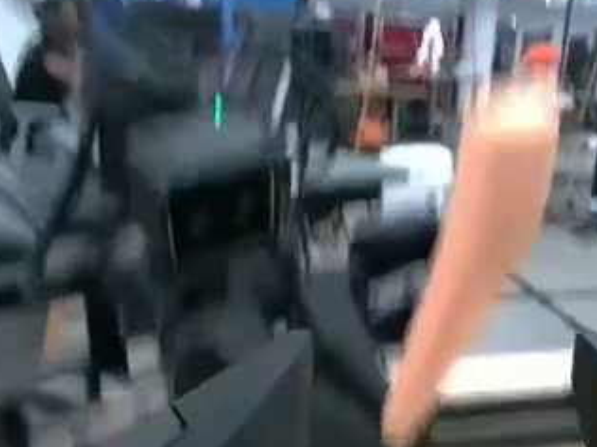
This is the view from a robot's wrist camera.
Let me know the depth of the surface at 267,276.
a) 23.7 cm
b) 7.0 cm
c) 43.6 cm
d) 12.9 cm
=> a) 23.7 cm
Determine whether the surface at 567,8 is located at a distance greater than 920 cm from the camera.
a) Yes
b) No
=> b) No
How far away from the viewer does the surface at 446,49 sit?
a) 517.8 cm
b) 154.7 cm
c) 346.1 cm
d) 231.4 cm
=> a) 517.8 cm
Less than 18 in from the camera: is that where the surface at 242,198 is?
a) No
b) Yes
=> b) Yes
